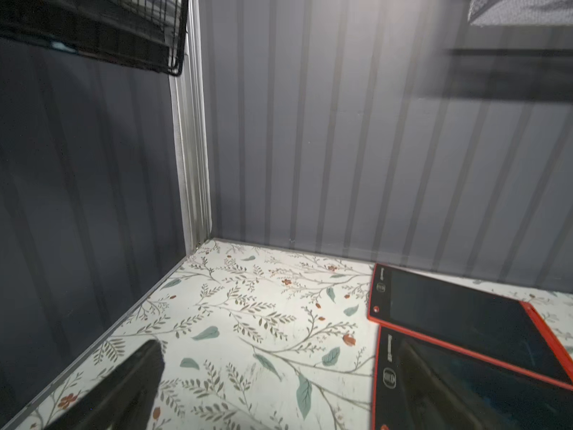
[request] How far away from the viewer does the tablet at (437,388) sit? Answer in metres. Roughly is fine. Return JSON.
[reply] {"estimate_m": 0.07}
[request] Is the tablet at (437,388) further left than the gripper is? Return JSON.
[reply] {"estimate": false}
